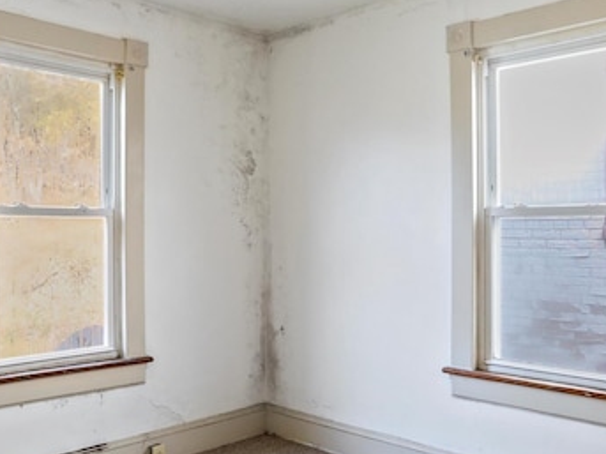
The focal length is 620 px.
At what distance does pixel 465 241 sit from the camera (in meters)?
3.08

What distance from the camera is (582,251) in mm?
2774

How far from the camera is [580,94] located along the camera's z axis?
2805mm

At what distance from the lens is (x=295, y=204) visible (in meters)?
3.91

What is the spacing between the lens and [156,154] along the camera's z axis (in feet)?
11.4

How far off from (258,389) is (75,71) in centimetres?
221

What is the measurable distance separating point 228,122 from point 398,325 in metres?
1.61

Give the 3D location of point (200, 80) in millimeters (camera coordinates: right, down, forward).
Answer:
(-615, -874, 3711)

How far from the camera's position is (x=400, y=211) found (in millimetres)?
3381

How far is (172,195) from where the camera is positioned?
3.56 meters

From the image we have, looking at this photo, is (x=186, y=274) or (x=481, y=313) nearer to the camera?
(x=481, y=313)

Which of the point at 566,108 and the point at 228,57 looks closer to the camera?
the point at 566,108

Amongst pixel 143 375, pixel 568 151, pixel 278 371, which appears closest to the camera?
pixel 568 151

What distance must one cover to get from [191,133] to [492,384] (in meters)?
2.15

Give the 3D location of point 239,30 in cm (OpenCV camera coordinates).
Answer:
(-40, -123, 392)

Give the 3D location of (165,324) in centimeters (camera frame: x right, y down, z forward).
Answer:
(-79, 56, 350)

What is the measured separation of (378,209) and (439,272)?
1.68 feet

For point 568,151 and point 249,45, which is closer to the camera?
point 568,151

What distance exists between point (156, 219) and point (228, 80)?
40.3 inches

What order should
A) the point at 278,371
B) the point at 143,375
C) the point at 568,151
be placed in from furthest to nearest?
the point at 278,371
the point at 143,375
the point at 568,151

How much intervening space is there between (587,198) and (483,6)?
107cm

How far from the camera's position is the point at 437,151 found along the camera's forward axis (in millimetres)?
3212

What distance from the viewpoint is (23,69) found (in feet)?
9.85
